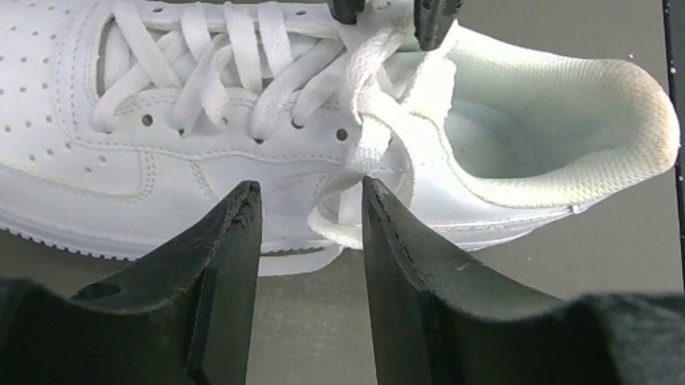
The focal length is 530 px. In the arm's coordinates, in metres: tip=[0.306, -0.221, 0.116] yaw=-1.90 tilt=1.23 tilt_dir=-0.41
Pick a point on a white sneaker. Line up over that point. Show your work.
White sneaker: pixel (86, 118)
Going straight down, the gripper lands at: (288, 213)
Error right in the picture ≈ -0.070 m
Error up in the picture ≈ 0.028 m
Picture right, in the arm's axes = (cos(yaw), sin(yaw)) = (cos(-1.90), sin(-1.90)) = (-0.323, -0.946)
Picture up, in the arm's axes = (-sin(yaw), cos(yaw)) = (0.946, -0.323)
Move = error right * picture right + error up * picture up = -0.070 * (-0.323, -0.946) + 0.028 * (0.946, -0.323) = (0.049, 0.057) m
New position = tip + move = (0.306, -0.221) + (0.049, 0.057) = (0.355, -0.164) m
Length of the move = sqrt(0.049^2 + 0.057^2) = 0.075 m
Lined up before moving (within 0.02 m)? 0.075 >= 0.02, so no
